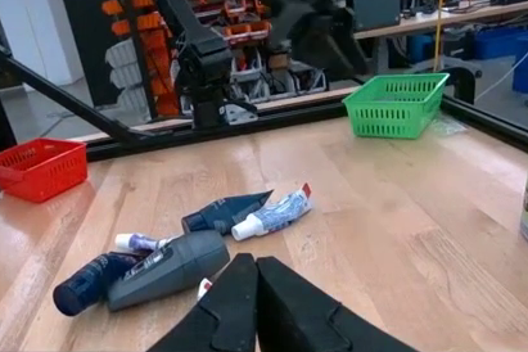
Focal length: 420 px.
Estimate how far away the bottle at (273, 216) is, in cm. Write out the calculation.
Actual size ~ 9.0 cm
Opposite edges: (236, 238), (309, 197)
Size in pixels = sqrt((309 - 236)**2 + (238 - 197)**2) = 84 px
Depth = focal length * actual size / size in pixels = 420 * 9.0 / 84 = 45.0 cm
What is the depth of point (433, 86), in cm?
63.7
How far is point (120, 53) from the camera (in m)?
2.637
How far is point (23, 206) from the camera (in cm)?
61.2
